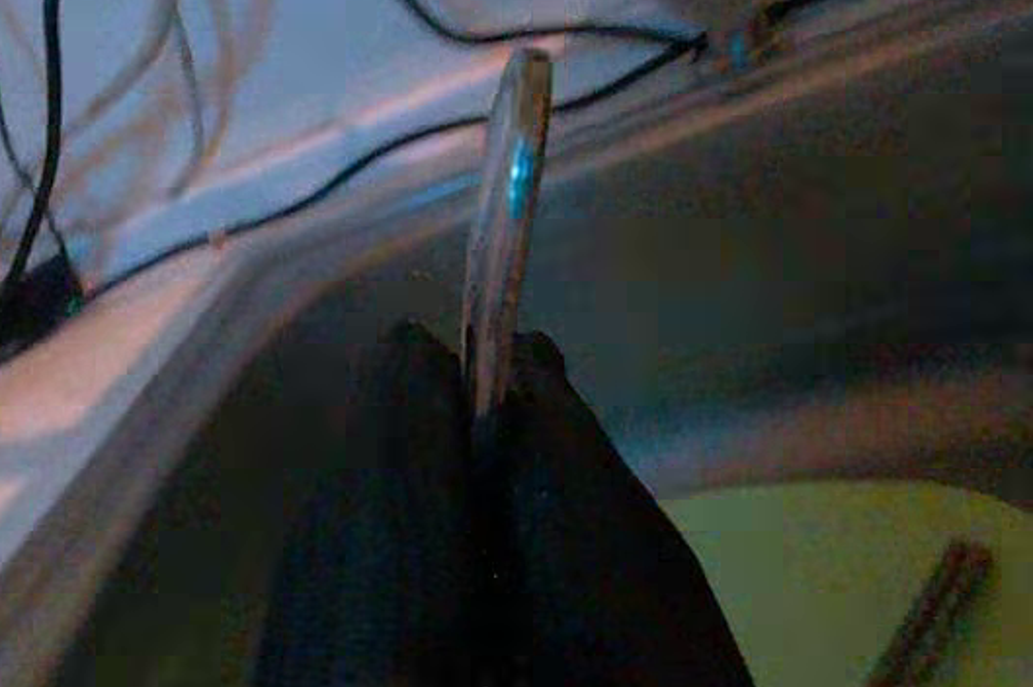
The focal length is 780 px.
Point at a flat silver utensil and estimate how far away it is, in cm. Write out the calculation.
Position in the image: (506, 176)
Opposite edges: (471, 415), (532, 47)
Size in pixels = √((532 - 471)² + (415 - 47)²) = 373 px
Actual size ≈ 3.7 cm
Distance = focal length · actual size / size in pixels = 780 · 3.7 / 373 = 7.7 cm
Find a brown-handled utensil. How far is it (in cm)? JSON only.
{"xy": [920, 631], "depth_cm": 23.9}
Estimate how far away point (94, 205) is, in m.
0.49
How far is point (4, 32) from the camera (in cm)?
44.1
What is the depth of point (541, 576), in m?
0.06
